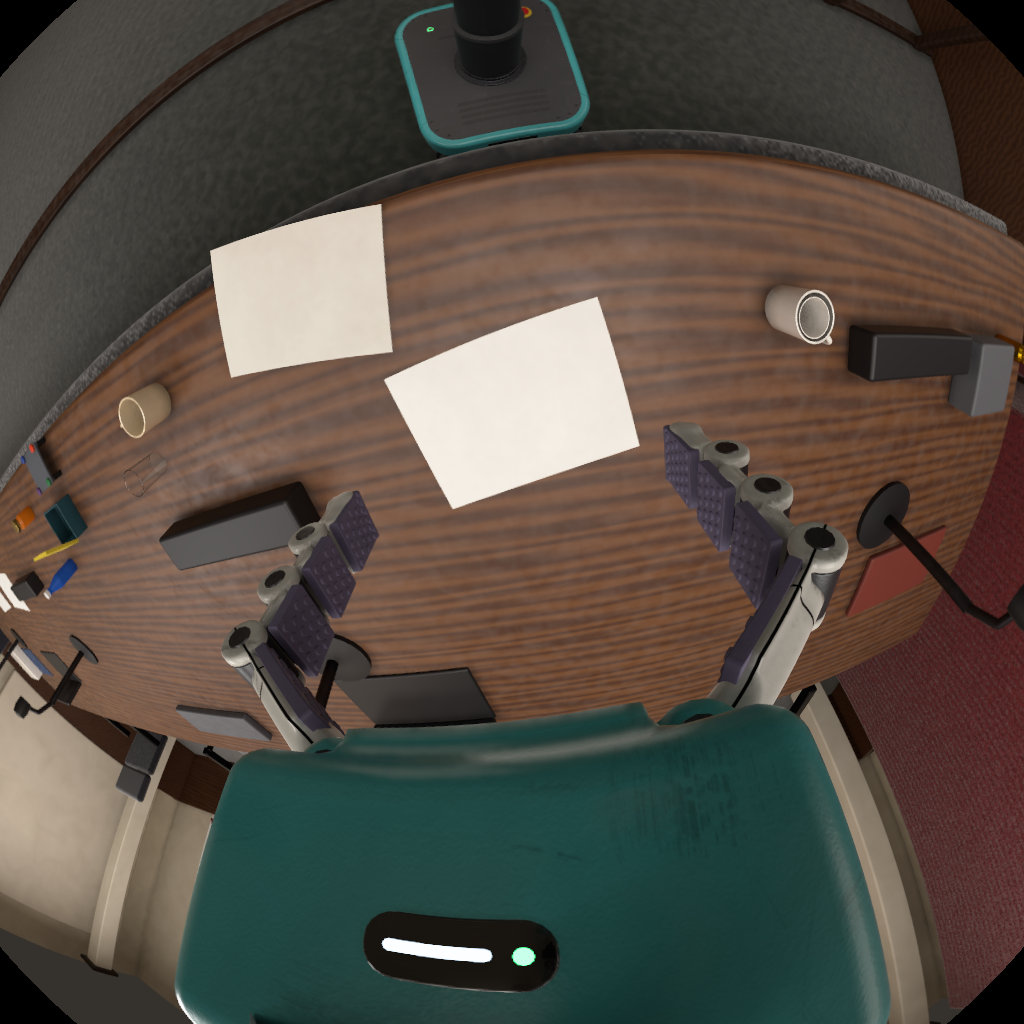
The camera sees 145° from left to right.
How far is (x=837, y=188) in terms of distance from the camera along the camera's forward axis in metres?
0.389

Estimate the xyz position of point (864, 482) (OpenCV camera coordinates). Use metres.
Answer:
(0.878, -0.074, 0.739)

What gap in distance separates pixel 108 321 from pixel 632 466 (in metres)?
2.279

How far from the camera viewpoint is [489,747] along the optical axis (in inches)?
1.78

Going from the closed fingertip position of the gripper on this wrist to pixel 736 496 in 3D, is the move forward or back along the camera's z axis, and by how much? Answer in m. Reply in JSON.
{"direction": "back", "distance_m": 0.050}

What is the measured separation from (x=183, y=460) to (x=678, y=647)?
1.327 m

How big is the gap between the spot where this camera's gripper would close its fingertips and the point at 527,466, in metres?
0.562

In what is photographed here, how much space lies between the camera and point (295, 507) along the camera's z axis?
0.671 m

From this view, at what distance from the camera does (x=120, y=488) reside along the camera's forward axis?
2.281 feet

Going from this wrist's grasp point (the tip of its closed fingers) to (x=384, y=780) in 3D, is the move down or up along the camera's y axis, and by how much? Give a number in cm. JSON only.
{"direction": "down", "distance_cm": 4.3}

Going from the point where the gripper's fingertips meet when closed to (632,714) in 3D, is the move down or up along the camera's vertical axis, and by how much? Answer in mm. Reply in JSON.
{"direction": "down", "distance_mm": 37}

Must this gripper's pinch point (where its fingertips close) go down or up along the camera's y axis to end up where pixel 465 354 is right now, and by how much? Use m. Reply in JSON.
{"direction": "up", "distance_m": 0.233}

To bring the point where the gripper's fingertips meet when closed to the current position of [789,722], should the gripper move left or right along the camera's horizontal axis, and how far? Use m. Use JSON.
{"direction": "right", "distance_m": 0.031}

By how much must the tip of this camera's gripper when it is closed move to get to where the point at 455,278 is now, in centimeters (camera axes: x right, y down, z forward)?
(-8.4, -33.6, 38.0)

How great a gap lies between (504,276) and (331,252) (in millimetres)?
272

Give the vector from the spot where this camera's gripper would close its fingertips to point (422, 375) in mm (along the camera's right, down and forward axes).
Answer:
(-142, -206, 460)

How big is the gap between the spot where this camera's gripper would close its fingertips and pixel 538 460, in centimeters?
55.8

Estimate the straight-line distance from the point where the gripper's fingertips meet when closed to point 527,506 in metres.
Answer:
0.609

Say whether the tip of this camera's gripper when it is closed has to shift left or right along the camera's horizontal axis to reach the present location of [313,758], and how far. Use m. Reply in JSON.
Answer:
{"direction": "left", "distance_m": 0.027}

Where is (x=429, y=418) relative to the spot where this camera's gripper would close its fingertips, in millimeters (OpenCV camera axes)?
(-137, -144, 502)
